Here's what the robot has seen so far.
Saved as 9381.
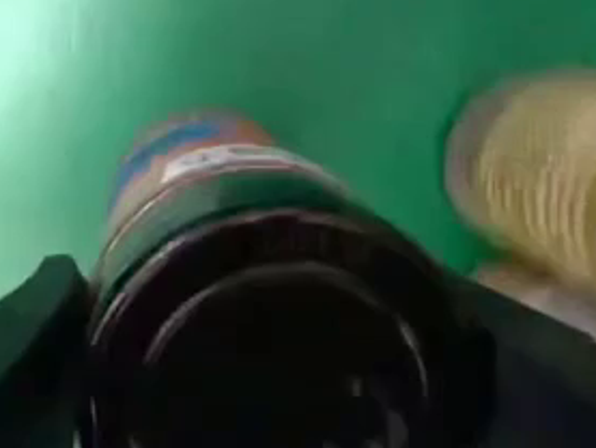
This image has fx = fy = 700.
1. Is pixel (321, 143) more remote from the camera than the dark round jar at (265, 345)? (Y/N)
Y.
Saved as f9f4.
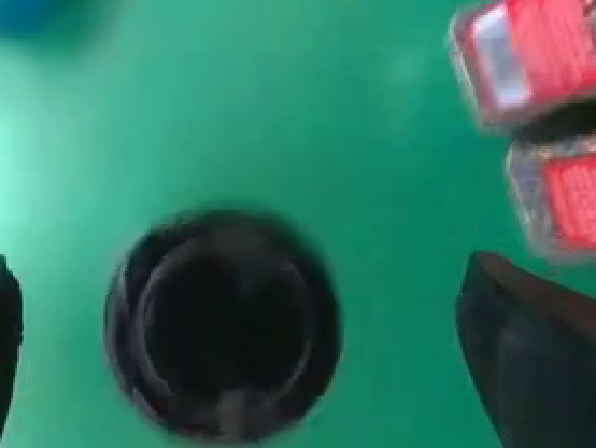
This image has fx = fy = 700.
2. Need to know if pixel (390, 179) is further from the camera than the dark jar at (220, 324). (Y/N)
Y.
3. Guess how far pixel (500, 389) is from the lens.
102 mm.
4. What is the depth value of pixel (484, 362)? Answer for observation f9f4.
106 mm.
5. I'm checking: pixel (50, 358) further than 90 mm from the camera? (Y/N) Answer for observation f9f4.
Y.
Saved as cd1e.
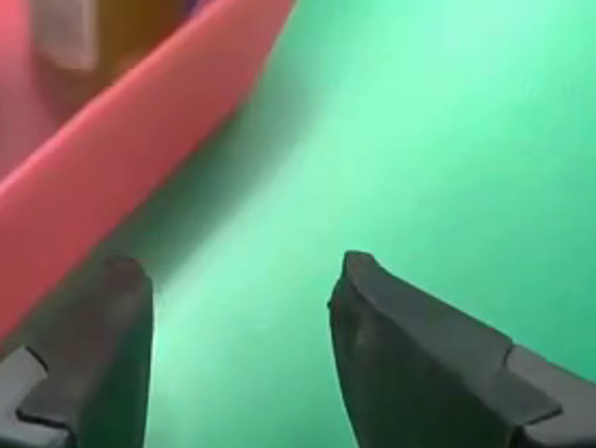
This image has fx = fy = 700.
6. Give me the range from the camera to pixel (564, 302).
196 mm.
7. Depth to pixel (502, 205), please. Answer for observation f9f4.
260 mm.
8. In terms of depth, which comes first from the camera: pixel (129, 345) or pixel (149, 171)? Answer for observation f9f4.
Pixel (129, 345).
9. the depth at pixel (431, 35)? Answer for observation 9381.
179 mm.
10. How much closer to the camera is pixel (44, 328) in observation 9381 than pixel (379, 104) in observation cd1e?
136 mm.
